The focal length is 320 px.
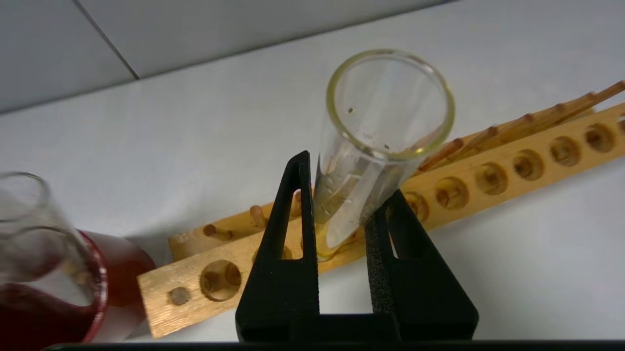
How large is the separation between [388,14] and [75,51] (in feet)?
0.99

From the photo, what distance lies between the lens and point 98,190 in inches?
10.67

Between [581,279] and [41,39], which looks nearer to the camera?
[41,39]

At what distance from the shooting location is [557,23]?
0.36 metres

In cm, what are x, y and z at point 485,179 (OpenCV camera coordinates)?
(11.9, 0.4, 21.2)

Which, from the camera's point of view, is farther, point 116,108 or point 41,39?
point 116,108

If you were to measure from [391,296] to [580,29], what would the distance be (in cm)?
45.8

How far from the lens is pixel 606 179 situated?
30.9 cm

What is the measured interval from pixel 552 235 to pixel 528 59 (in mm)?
192

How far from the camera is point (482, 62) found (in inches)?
13.32

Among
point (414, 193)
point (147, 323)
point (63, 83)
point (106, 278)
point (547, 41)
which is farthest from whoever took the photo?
point (547, 41)

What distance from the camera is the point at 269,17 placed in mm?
288

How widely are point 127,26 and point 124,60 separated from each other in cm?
4.2

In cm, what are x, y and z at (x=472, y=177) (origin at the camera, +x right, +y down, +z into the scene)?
(10.6, 0.3, 20.4)

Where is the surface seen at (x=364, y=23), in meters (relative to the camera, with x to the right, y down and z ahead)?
(0.061, -0.164, 0.343)

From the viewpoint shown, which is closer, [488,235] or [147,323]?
[147,323]

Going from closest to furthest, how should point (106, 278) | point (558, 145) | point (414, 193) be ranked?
point (106, 278), point (414, 193), point (558, 145)

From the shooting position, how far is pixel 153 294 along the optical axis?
16.9 centimetres

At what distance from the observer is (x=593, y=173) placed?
12.21 inches

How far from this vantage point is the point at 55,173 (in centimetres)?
27.4

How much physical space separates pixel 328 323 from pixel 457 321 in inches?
1.09

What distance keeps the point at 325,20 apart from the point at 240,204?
202mm

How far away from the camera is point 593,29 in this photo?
366 mm
